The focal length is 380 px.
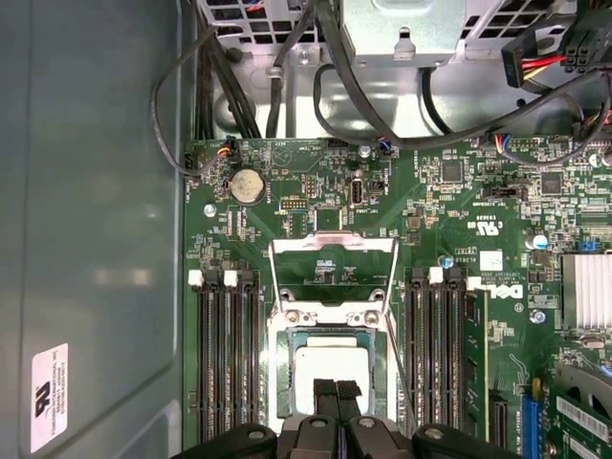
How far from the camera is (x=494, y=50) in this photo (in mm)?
240

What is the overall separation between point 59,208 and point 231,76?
0.150m

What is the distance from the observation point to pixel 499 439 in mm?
210

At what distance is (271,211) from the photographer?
9.08 inches

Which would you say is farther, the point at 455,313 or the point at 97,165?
the point at 455,313

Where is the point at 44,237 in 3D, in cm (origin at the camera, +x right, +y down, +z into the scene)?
(-8.4, 0.1, 12.2)

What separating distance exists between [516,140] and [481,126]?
27mm

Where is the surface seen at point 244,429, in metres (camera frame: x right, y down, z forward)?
(-0.016, 0.050, 0.097)

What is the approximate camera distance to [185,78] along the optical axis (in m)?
0.235

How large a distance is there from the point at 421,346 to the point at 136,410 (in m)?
0.155

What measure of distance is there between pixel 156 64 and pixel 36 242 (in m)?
0.126

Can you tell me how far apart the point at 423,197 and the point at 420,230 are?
0.020 m

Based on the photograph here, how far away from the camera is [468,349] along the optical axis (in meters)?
0.210

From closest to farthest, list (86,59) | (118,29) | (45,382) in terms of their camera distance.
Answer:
(45,382)
(86,59)
(118,29)

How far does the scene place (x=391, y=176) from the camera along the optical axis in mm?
228

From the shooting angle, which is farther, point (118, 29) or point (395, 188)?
point (395, 188)

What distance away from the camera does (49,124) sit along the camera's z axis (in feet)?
0.409

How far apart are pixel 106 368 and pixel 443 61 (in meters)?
0.188

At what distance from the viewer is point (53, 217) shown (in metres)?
0.126

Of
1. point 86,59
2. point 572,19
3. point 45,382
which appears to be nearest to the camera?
point 45,382

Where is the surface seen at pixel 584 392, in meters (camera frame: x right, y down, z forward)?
(0.132, 0.074, 0.176)

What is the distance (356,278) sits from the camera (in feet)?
0.744

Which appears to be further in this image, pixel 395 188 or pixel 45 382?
pixel 395 188
